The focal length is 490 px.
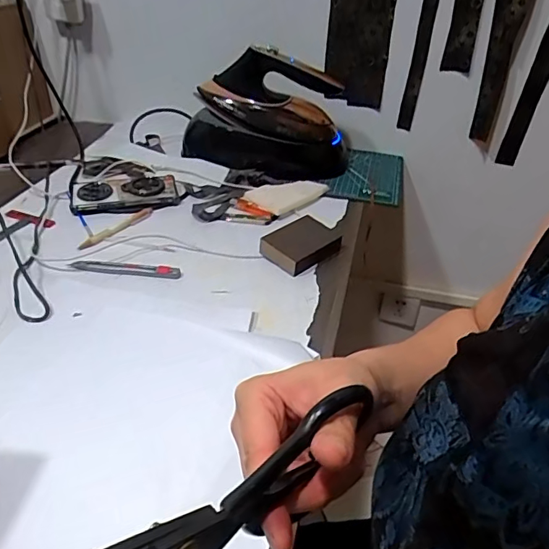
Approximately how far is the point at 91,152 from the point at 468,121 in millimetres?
720

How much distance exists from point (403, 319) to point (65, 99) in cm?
96.4

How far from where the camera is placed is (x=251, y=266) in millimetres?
668

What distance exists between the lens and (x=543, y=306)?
0.238m

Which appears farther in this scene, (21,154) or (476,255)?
(476,255)

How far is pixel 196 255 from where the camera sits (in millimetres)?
687

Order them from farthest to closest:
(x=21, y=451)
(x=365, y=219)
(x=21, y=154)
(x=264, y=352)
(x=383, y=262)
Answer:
(x=383, y=262), (x=21, y=154), (x=365, y=219), (x=264, y=352), (x=21, y=451)

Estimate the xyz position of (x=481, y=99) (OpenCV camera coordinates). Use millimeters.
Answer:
(384, -323, 902)

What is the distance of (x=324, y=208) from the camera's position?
805 millimetres

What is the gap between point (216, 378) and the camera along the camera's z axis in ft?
1.621

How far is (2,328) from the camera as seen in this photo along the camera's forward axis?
0.549 m

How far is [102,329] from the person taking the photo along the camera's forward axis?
55.9cm

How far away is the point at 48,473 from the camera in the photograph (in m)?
0.410

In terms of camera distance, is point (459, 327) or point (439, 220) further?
point (439, 220)

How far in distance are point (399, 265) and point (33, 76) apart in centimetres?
85.7

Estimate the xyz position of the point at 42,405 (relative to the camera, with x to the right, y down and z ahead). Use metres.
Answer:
(-0.225, 0.127, 0.473)

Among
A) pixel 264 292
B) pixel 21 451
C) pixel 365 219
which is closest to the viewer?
pixel 21 451

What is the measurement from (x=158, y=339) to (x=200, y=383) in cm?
8.8

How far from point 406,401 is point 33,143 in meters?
0.928

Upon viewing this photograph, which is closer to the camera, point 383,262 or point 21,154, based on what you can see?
point 21,154

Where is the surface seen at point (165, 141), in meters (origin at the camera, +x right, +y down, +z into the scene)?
(-0.227, -0.277, 1.012)

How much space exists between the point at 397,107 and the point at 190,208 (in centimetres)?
46.0

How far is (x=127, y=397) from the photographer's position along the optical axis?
0.483 meters
